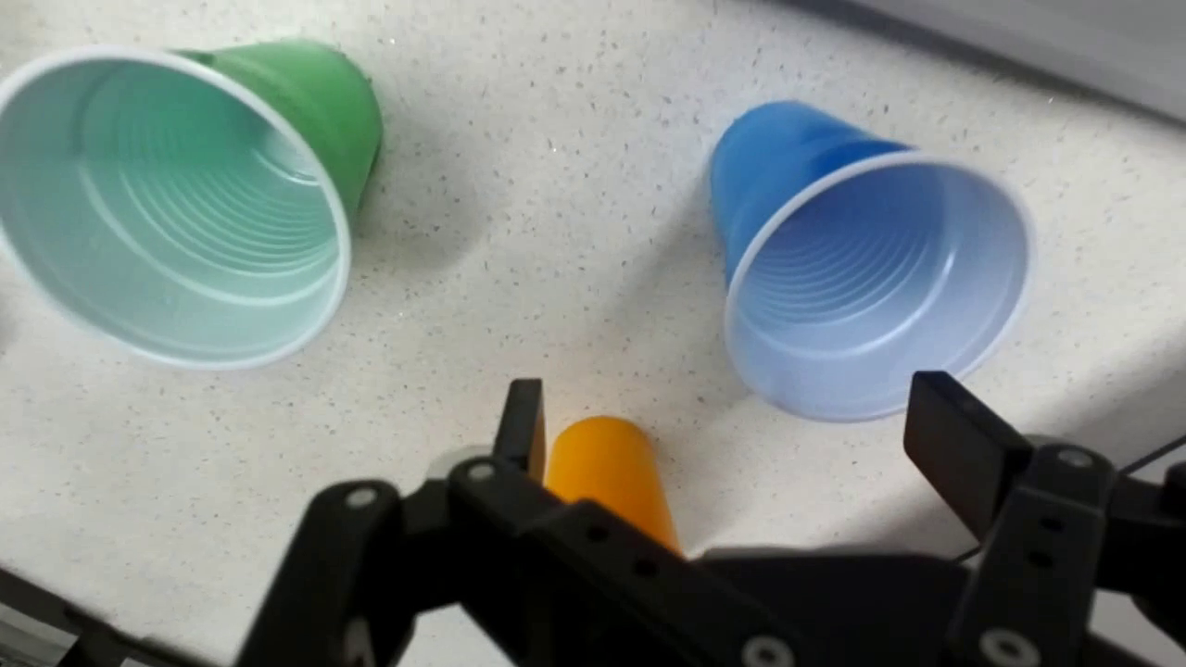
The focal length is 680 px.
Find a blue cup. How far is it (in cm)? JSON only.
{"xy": [871, 270], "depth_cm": 26.4}
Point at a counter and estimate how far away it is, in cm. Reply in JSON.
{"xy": [519, 306], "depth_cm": 33.3}
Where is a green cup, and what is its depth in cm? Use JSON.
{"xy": [186, 204], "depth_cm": 23.7}
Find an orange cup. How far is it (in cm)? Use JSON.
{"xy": [611, 472], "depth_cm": 32.8}
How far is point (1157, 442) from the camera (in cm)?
39.9
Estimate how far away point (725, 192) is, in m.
0.26
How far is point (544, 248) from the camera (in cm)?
31.7
